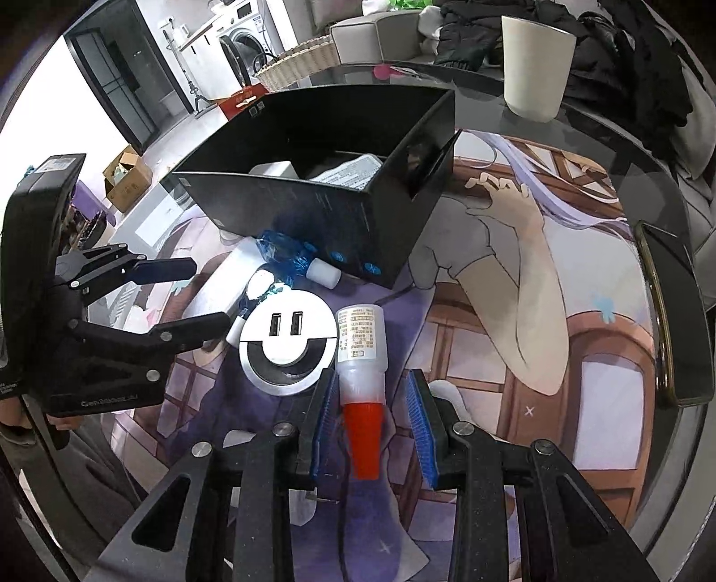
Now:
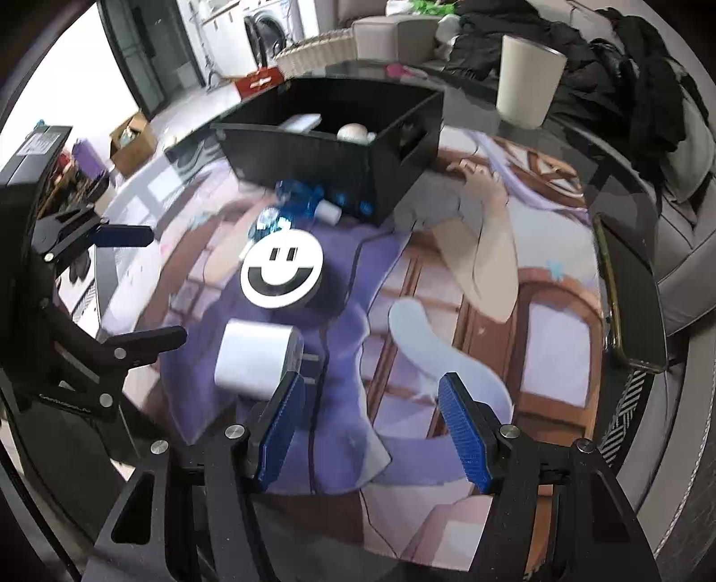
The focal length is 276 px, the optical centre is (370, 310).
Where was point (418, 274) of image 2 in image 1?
[449, 347]
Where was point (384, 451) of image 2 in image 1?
[421, 554]
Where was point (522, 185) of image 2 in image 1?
[555, 197]
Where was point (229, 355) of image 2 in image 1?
hidden
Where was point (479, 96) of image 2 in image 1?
[478, 88]
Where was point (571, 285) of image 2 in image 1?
[623, 325]
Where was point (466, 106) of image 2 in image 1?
[468, 102]
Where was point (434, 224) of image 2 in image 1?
[461, 269]
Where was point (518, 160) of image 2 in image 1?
[543, 165]
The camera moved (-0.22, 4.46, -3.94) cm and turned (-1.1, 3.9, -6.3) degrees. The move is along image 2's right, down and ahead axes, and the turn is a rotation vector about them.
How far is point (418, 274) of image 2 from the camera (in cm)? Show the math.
Match in image 1: (449, 347)
Lens distortion: small
Without the rotation = (449, 347) rotated by (1.1, -3.9, 6.3) degrees = (425, 348)
Disparity in y = 348 - 274 = 74 px
Pixels from centre = 348 - 310 = 38 px
Depth = (focal length · move down - pixels from centre · move ahead) / disparity = (276 · 4.46 - 38 · (-3.94)) / 74 = (1230.96 - (-149.72)) / 74 = 1380.68 / 74 = 18.7 cm
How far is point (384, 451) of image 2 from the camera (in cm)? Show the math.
Match in image 1: (421, 554)
Lens distortion: too large to triangulate
Estimated depth ≈ 13.9 cm
